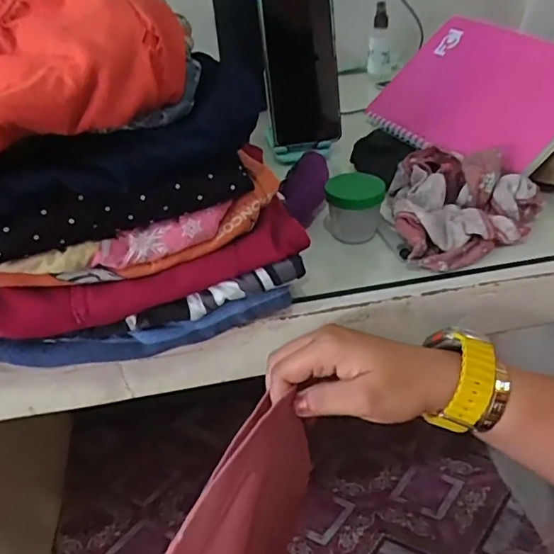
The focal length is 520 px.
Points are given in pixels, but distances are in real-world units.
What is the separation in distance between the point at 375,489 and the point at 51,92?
104.5 cm

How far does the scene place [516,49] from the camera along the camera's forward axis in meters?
0.518

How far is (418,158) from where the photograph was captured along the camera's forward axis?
1.579 feet

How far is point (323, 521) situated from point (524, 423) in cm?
77.4

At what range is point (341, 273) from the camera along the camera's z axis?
0.436 meters

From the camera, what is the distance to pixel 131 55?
0.259 metres

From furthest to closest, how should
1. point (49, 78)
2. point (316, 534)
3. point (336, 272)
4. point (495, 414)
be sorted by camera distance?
point (316, 534) → point (336, 272) → point (495, 414) → point (49, 78)

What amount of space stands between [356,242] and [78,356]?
0.244 metres

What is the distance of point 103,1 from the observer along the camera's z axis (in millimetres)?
279

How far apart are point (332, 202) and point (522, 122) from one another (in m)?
0.360

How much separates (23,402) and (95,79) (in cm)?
25.6

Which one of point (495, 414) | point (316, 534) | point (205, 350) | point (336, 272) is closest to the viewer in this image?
point (495, 414)

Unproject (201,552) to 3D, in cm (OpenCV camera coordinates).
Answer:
(-4.6, 16.7, 31.6)

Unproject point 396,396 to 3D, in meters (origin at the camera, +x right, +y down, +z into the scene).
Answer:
(0.077, 0.077, 0.334)

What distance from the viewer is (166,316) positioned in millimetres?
350

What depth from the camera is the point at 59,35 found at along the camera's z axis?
27.6 centimetres

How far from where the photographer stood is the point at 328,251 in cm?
45.1

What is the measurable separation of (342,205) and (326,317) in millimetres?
98

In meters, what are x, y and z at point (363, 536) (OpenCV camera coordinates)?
(0.163, 0.492, 0.984)

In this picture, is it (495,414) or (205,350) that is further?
(205,350)

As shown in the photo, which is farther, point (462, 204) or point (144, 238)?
point (462, 204)

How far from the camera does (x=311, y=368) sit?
0.353 m
